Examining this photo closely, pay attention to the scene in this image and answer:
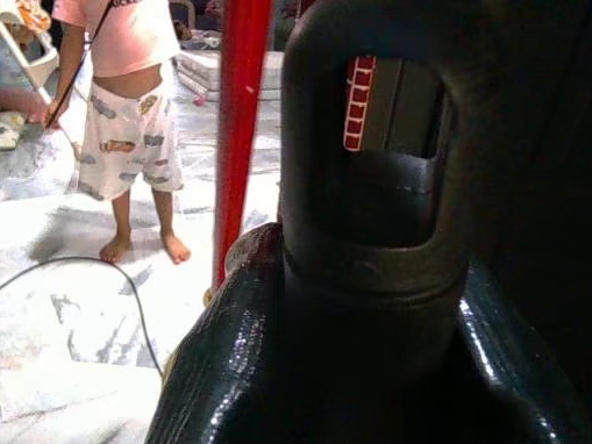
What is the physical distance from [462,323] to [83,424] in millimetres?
1053

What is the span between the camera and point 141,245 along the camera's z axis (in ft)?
4.765

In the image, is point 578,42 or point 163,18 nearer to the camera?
point 578,42

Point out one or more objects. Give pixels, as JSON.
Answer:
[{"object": "black looped broom handle", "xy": [365, 165]}]

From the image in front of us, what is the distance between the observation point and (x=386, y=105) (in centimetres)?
57.9

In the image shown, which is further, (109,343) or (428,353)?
(109,343)

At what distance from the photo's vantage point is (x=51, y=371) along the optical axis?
40.57 inches

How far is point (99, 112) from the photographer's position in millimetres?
1193

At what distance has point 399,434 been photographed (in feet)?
0.217

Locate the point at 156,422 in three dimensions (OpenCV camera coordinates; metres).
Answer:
(-0.017, 0.024, 0.058)

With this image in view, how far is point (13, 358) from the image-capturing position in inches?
41.14

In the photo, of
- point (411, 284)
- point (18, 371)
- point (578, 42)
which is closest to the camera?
point (411, 284)

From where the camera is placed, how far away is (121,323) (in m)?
1.172

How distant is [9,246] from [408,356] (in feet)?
5.115

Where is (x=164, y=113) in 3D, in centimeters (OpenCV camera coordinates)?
(-34.5, -28.5, 124.7)

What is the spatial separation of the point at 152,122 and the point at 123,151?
110 millimetres

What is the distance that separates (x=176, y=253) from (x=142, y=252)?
10.7 centimetres

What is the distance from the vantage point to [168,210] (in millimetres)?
1420
